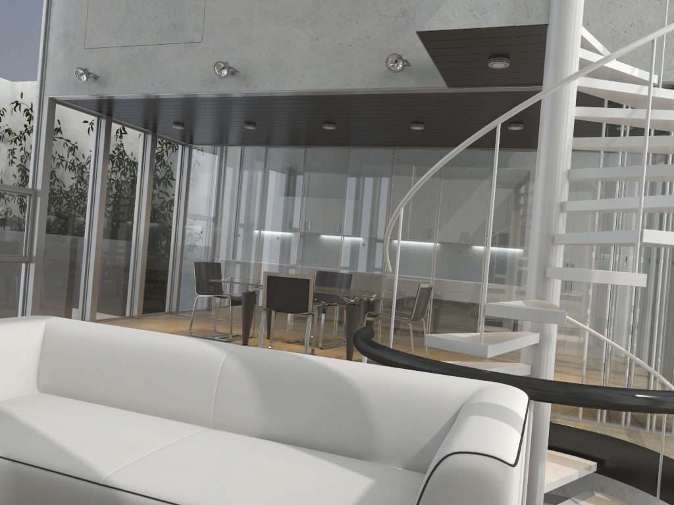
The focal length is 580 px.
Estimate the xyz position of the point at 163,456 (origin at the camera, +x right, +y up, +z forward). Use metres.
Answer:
(-0.64, -0.75, 2.14)

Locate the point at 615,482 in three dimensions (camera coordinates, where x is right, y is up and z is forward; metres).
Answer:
(2.51, -2.08, 5.26)

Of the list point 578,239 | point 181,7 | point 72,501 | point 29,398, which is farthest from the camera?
point 181,7

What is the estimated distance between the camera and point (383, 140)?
7.63m

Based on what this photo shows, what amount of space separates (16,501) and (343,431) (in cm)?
119

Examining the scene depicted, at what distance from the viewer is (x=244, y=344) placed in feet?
22.6

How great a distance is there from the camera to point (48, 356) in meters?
2.91

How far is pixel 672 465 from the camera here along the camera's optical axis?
3859mm

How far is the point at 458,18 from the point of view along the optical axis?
380cm

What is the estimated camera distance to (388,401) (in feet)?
7.59

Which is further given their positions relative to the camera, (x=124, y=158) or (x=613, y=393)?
(x=124, y=158)

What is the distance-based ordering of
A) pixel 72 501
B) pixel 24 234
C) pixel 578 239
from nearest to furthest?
pixel 72 501
pixel 578 239
pixel 24 234

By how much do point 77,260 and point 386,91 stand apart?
4.57 m

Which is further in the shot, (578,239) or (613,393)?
(578,239)

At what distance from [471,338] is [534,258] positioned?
86cm

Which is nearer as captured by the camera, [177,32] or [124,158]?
[177,32]

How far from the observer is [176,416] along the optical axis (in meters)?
2.63

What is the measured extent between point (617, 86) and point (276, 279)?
3.71 metres

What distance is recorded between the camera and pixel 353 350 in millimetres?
7146

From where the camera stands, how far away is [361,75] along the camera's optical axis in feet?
17.6

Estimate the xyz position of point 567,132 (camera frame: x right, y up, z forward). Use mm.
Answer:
(1391, 724, 3518)

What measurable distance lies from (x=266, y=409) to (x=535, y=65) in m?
3.31

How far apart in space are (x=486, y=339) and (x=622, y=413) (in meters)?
2.29
